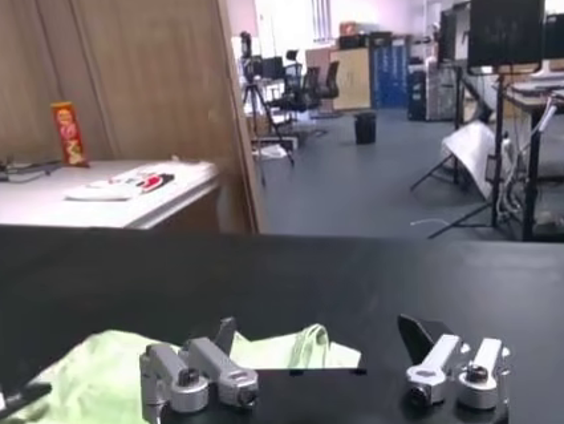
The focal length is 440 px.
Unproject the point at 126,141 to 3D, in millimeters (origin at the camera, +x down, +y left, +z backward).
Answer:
(-259, 572, -1640)

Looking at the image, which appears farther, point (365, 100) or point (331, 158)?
point (365, 100)

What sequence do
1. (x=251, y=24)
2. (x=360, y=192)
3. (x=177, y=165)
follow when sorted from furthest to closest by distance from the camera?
(x=251, y=24) → (x=360, y=192) → (x=177, y=165)

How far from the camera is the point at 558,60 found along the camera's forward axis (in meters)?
3.55

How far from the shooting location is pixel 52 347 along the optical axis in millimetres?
474

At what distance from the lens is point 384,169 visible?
158.70 inches

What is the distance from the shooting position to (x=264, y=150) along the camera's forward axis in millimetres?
5090

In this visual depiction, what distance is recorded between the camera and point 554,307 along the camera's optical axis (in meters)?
0.43

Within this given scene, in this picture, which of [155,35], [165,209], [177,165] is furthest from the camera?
[155,35]

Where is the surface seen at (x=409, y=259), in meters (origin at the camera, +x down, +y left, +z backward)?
(0.062, -0.165, -0.559)

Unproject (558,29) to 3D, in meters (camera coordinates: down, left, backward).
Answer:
(-1.426, -2.170, -3.364)

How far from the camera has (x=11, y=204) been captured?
3.638ft

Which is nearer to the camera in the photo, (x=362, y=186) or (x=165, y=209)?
(x=165, y=209)

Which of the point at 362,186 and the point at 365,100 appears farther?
the point at 365,100

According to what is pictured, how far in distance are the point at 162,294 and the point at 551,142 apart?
4260 millimetres

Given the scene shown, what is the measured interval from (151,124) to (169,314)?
1221 millimetres

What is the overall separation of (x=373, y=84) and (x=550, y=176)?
4.27 m

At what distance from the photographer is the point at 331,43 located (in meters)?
6.89

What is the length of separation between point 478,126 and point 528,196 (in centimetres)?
135.7

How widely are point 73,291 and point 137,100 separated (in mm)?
1131

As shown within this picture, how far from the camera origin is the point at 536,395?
329 mm

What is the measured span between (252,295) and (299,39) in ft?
22.59

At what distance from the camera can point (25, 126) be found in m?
1.93
